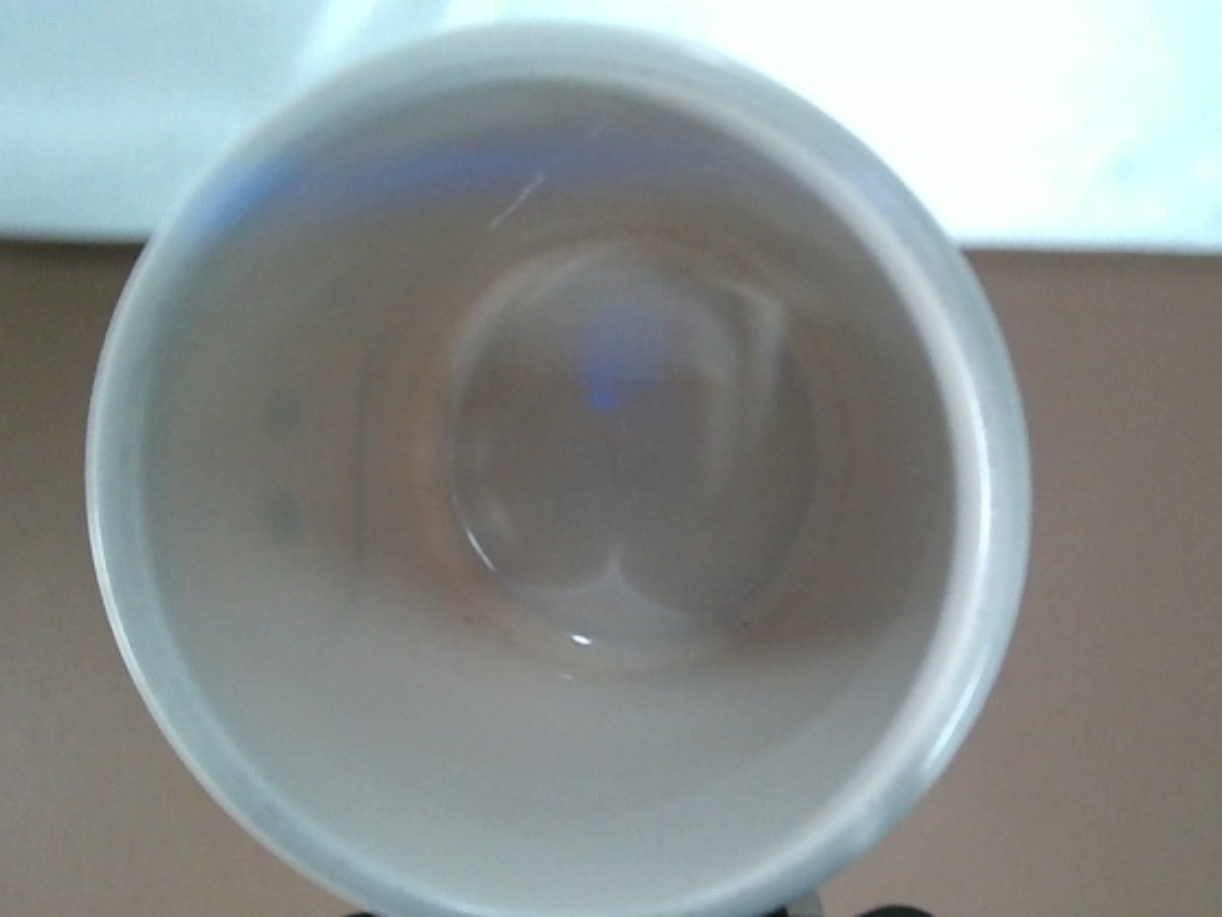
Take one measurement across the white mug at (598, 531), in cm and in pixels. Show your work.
True size ~ 9.8 cm
Edges: (225, 157), (891, 824)
Apparent size = sqrt((891 - 225)**2 + (824 - 157)**2) = 943 px
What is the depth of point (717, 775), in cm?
11.3
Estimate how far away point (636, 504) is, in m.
0.174
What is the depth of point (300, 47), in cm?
25.2
